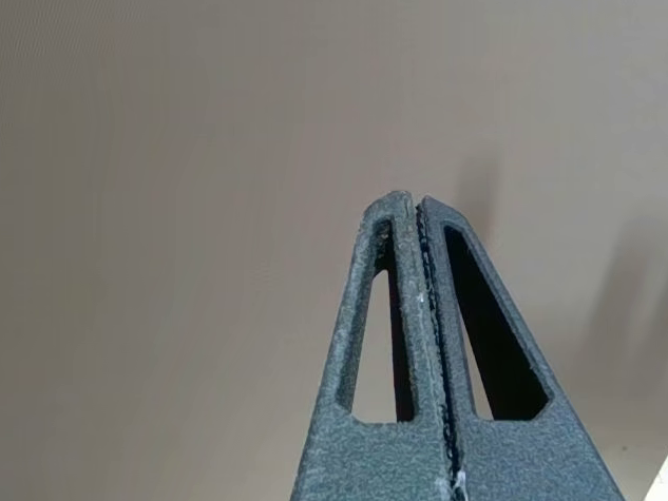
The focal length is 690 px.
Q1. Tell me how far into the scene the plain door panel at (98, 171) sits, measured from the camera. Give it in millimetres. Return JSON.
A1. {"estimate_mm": 417}

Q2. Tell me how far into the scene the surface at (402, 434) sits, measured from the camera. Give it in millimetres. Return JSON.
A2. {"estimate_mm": 79}

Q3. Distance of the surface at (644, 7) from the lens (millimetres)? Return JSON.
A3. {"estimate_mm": 346}

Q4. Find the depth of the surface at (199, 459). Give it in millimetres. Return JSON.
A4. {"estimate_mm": 662}

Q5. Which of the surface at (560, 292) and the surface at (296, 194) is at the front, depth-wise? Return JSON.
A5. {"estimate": "surface at (296, 194)"}

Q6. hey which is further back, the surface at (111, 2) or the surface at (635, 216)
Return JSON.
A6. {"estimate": "surface at (635, 216)"}

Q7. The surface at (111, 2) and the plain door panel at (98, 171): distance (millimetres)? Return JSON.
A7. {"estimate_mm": 111}

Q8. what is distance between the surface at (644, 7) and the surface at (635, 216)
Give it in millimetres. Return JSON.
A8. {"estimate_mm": 152}

